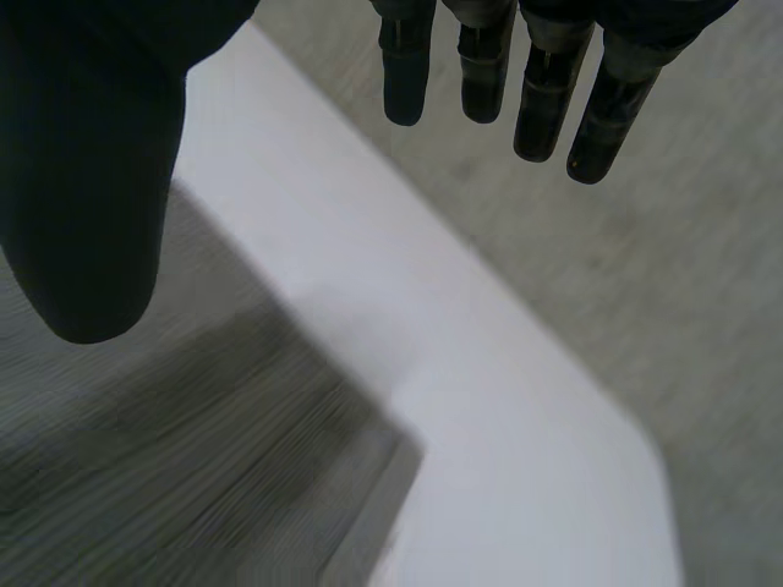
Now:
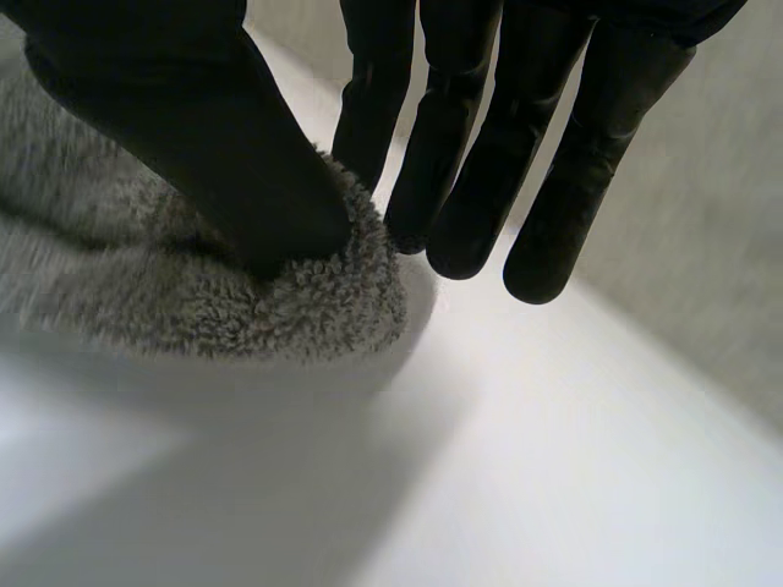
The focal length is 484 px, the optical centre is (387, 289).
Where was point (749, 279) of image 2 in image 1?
[603, 251]
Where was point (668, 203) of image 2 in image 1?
[544, 172]
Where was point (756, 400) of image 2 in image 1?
[594, 358]
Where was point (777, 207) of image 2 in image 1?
[633, 188]
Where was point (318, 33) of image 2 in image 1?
out of view
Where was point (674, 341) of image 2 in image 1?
[535, 301]
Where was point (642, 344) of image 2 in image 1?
[506, 301]
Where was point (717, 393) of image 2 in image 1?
[565, 350]
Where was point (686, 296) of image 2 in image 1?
[550, 261]
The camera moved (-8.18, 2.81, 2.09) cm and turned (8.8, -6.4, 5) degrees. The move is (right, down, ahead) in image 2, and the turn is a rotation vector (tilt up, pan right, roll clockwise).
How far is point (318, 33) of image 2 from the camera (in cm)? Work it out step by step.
Match in image 1: out of view, so can't triangulate
Depth by eye ≈ 74.8 cm
